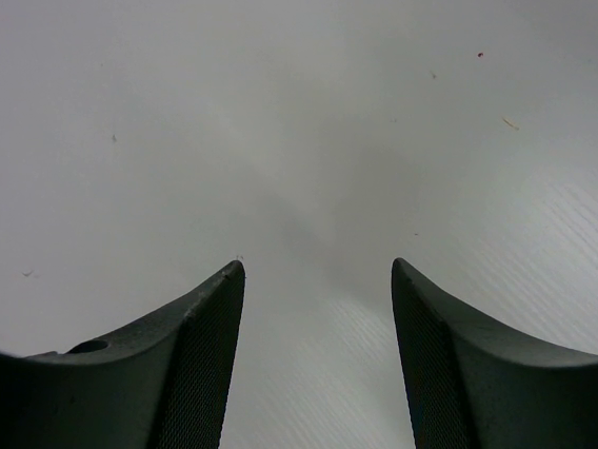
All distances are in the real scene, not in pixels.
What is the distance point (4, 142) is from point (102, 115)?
0.311 ft

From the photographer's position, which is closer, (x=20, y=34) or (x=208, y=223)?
(x=208, y=223)

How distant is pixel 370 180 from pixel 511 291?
0.106 meters

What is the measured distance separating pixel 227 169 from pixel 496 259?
18.2 centimetres

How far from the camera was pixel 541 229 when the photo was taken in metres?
0.231

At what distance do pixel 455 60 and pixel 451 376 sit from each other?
22.0cm

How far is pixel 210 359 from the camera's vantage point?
0.345 feet

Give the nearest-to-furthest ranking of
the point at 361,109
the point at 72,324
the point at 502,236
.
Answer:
1. the point at 502,236
2. the point at 361,109
3. the point at 72,324

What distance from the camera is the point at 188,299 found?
10.8 cm

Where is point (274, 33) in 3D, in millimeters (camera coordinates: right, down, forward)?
(-17, -130, 277)

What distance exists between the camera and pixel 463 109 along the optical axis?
0.244 metres

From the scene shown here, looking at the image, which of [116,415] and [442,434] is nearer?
[116,415]

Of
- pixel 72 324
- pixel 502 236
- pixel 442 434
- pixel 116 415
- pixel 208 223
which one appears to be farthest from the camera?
pixel 72 324

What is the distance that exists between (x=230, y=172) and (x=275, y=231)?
0.052 metres

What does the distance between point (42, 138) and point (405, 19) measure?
0.938 ft

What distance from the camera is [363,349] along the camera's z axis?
26.0cm

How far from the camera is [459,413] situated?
0.249 feet

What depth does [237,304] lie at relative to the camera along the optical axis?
0.139 metres

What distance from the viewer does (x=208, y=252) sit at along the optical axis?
0.949 ft

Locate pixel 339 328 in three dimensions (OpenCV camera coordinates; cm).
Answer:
(2.6, 6.6, 26.4)

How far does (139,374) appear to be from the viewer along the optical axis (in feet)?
0.219

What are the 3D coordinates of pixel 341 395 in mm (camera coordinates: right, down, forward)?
(27, 109, 264)

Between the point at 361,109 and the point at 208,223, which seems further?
the point at 208,223
